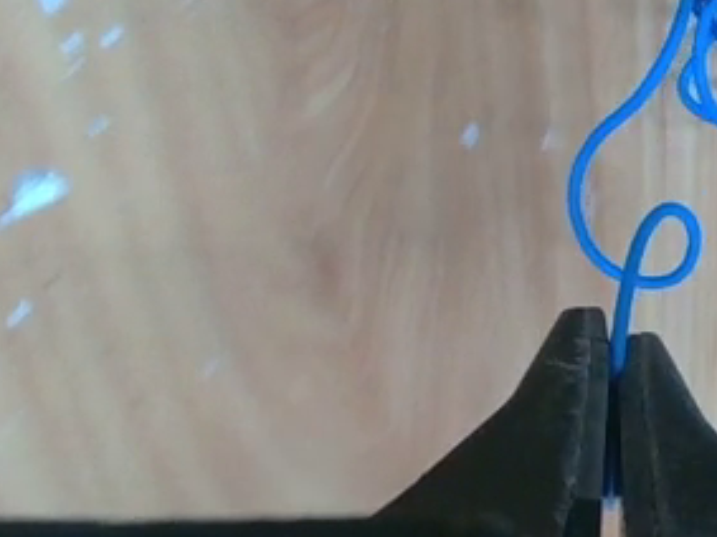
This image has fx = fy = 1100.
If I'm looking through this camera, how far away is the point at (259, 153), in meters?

Somewhere near 0.214 meters.

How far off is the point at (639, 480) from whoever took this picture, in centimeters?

About 8.7 centimeters from the camera.

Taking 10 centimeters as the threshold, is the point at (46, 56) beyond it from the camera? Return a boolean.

True

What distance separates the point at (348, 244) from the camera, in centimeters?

Approximately 21.9 centimeters.

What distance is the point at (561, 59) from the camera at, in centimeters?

Around 19.1 centimeters.

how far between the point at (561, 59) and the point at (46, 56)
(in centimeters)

Best guess: 9.4 centimeters.

